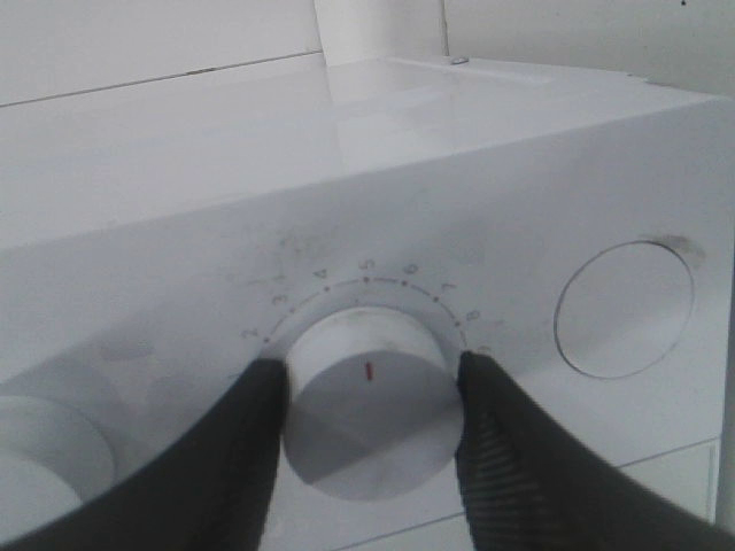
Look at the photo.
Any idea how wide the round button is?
3.6 cm
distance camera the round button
13.6 cm
